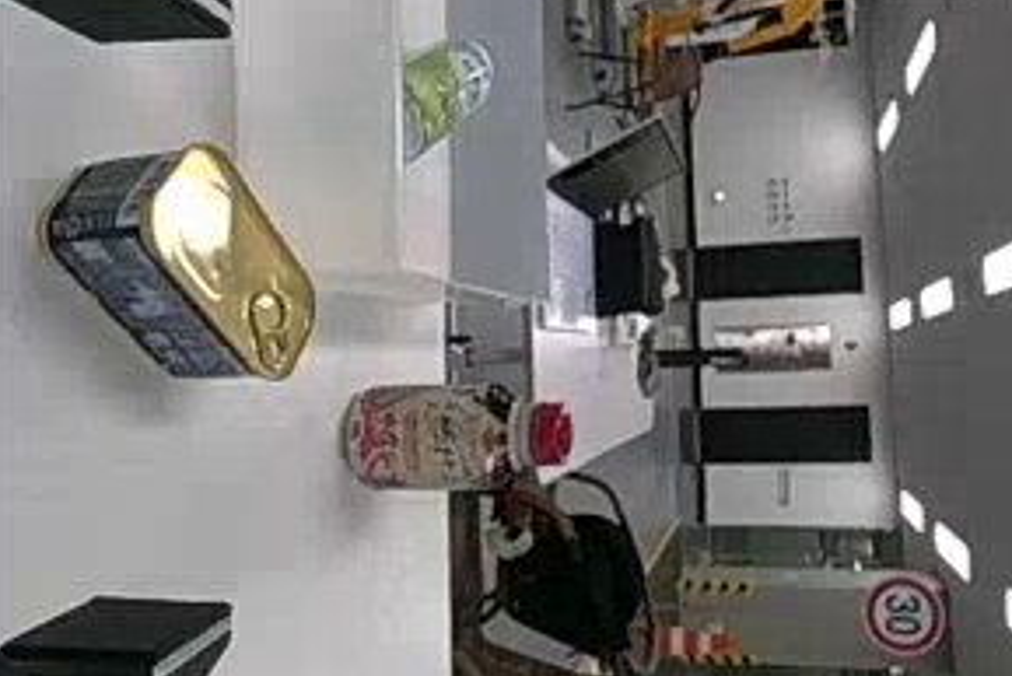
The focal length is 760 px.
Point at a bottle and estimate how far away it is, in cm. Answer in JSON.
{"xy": [432, 436], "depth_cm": 44.4}
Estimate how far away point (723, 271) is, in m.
8.305
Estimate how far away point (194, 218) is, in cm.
28.0
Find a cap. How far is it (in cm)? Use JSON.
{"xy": [548, 415], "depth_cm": 45.9}
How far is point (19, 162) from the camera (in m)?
0.265
